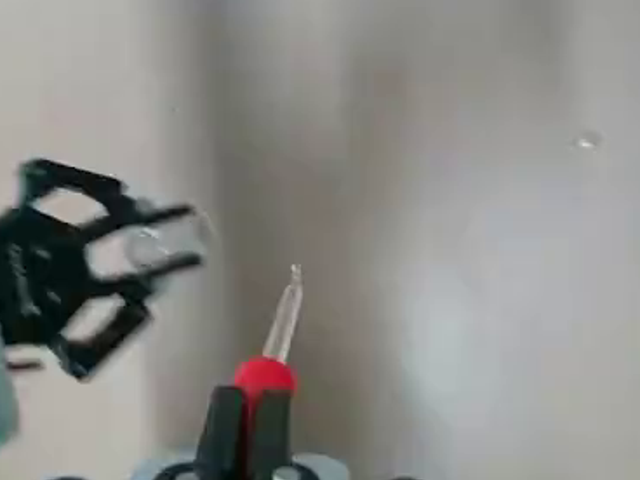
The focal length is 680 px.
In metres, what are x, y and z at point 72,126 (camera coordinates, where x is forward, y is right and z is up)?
(0.707, -0.267, 0.123)

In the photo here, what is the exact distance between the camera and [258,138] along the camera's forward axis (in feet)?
1.879

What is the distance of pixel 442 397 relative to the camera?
540 millimetres

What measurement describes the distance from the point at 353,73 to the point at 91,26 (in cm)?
30.8

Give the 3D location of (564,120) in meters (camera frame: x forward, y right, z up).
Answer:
(0.432, 0.156, 0.077)

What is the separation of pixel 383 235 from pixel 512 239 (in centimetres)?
10.1

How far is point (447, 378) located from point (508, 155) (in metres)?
0.182

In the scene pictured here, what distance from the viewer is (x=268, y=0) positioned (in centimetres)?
53.1

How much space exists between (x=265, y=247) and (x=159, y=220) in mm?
126

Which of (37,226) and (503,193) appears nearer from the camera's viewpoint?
(37,226)

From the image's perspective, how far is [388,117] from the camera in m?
0.499

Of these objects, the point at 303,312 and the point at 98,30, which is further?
the point at 98,30

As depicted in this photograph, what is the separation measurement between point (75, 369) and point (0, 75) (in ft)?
1.708

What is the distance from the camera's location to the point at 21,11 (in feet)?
2.318

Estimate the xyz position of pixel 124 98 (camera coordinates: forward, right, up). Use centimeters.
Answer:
(65.1, -19.4, 14.1)

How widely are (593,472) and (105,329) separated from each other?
34.7 centimetres

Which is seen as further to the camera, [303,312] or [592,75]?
[303,312]

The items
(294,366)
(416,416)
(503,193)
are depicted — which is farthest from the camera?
(294,366)

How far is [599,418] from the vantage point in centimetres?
47.6

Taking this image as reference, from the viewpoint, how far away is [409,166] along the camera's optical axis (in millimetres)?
501

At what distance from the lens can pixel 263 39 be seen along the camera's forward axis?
1.780 ft

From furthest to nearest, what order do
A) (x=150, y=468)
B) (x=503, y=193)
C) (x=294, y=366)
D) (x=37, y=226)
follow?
(x=294, y=366) > (x=503, y=193) > (x=37, y=226) > (x=150, y=468)

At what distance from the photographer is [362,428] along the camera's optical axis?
593mm
